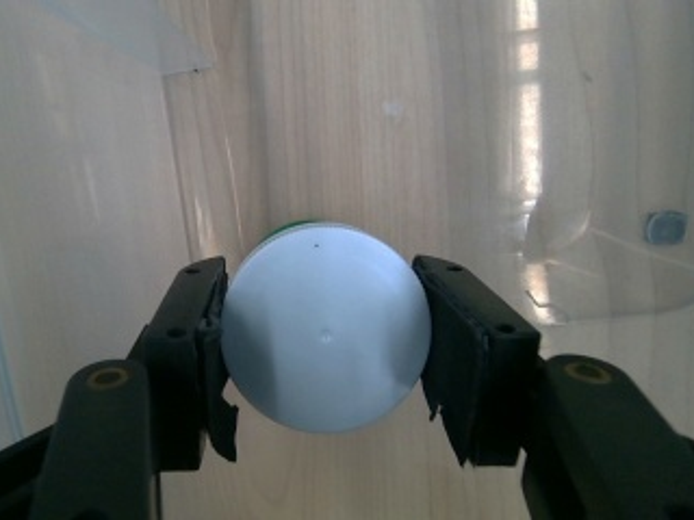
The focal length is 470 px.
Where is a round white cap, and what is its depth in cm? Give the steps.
Pixel: (322, 343)
Opposite edges: (326, 224), (326, 432)
Span in pixels = 432 - 224 = 208 px
True span ≈ 3.9 cm
Depth = focal length · true span / span in pixels = 470 · 3.9 / 208 = 8.8 cm
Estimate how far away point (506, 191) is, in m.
0.142
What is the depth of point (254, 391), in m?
0.089
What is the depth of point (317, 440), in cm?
16.5
